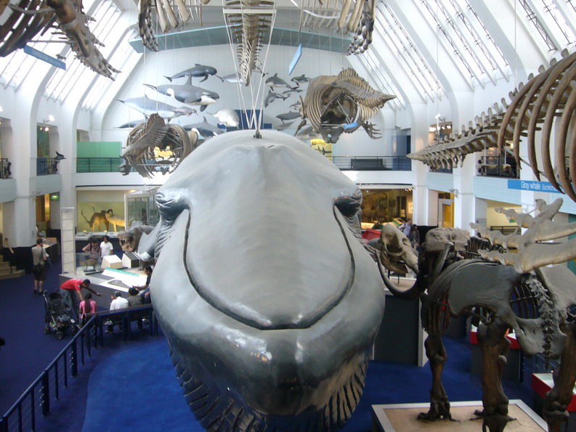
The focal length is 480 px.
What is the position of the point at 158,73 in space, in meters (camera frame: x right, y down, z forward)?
(-7.49, -8.24, 26.84)

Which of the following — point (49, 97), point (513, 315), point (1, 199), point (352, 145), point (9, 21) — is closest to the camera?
point (9, 21)

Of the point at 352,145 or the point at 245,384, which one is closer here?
the point at 245,384

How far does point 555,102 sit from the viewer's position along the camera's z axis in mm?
3701

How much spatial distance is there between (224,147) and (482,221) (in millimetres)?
17184

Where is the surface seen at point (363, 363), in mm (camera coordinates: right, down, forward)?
(209, 409, 1359)

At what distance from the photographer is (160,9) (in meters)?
3.83

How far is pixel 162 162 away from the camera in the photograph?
10845 millimetres

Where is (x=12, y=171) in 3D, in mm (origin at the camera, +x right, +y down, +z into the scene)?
(-10244, -1646, 17190)

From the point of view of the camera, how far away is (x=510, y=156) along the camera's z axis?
1704 cm

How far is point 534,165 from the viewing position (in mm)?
4314

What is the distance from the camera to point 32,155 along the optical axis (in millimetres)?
17360

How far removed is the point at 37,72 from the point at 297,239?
63.2 ft

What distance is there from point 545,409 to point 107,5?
20781 mm

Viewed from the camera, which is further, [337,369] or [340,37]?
[340,37]

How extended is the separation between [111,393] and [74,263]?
778 cm

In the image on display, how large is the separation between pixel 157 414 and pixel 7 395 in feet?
10.1

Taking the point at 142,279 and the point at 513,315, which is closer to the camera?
the point at 513,315

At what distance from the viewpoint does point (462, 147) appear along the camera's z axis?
669cm

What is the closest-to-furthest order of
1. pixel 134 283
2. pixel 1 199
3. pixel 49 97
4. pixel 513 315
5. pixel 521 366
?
pixel 513 315
pixel 521 366
pixel 134 283
pixel 1 199
pixel 49 97

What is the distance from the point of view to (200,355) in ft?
3.86

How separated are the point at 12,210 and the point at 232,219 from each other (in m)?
18.1

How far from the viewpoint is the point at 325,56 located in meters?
27.3
